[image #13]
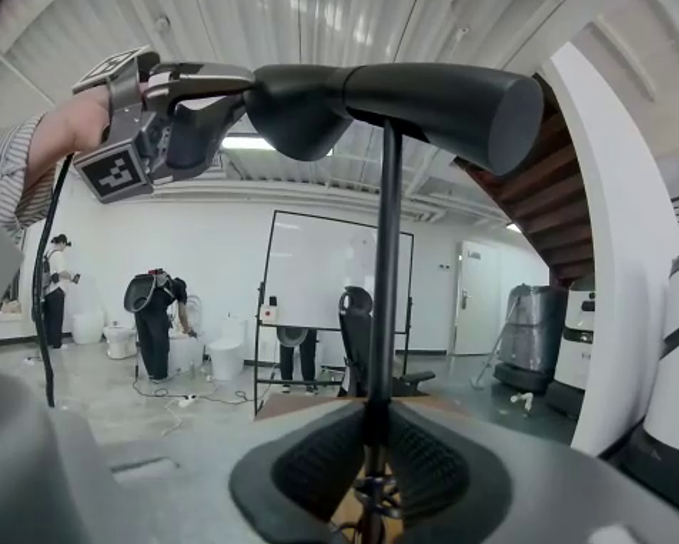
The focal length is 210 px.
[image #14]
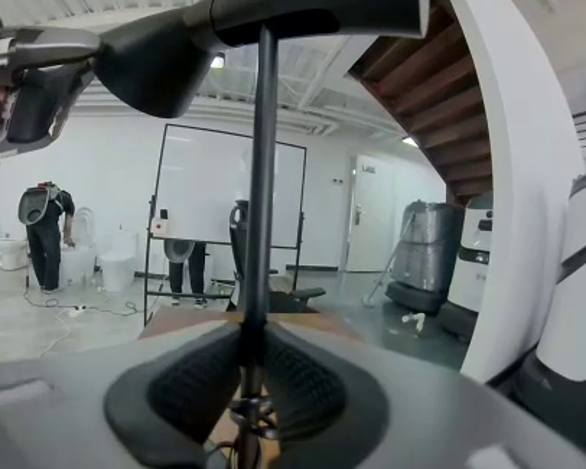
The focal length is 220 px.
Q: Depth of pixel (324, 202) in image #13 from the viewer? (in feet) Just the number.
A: 10.7
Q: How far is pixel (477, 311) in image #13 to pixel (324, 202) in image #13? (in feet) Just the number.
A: 10.3
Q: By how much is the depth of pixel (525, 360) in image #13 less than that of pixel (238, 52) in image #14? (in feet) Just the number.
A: 1.4
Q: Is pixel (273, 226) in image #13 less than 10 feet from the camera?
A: yes
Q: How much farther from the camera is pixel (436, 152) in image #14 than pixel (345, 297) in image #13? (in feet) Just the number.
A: 3.2
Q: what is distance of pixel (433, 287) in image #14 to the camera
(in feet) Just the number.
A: 6.3
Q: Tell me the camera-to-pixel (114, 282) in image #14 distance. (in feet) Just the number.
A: 6.7
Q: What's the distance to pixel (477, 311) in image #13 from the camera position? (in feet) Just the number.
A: 10.6
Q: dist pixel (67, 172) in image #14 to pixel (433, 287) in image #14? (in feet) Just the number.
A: 15.9
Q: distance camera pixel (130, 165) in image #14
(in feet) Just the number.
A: 8.1
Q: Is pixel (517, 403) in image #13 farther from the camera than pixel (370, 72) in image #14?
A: no
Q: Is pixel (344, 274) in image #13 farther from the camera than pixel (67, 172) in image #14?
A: no
